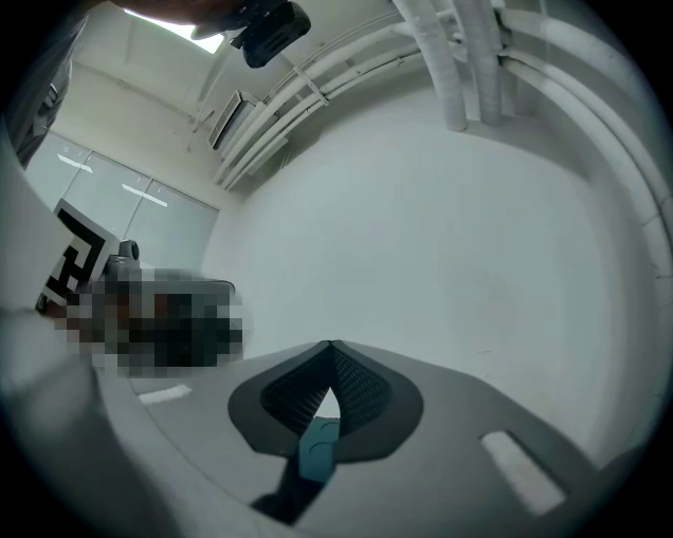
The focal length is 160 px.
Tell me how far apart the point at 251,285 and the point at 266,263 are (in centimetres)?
23.7

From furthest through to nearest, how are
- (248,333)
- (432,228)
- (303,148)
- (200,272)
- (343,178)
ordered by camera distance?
(200,272) > (303,148) > (248,333) > (343,178) > (432,228)

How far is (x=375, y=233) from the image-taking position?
647 millimetres

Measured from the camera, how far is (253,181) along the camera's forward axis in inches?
80.44

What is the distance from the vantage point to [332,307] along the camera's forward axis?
677 mm

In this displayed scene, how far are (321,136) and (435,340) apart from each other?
169.7 centimetres

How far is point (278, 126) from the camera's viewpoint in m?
1.115

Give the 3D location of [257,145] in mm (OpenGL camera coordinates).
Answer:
(-805, 1261, -1289)

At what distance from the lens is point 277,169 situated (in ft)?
5.126

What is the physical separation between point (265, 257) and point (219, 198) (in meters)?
1.542

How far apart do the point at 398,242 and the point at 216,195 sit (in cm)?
238.8

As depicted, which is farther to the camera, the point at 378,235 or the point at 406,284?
the point at 378,235

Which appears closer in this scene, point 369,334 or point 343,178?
point 369,334

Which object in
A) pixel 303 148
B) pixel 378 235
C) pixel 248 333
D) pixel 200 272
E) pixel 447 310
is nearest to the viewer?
pixel 447 310

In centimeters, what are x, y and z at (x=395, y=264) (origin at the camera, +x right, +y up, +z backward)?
(21.5, 1.5, -56.6)

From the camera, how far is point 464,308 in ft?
1.319

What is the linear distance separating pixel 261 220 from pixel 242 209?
83.5 cm

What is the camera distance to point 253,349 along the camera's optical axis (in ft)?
3.089

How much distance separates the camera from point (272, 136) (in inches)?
47.80

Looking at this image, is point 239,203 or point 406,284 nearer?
point 406,284

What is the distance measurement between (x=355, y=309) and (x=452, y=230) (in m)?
0.455

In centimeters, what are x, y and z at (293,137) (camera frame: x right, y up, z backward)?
(-54.3, 166.1, -165.0)

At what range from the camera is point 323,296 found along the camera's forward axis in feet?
2.365
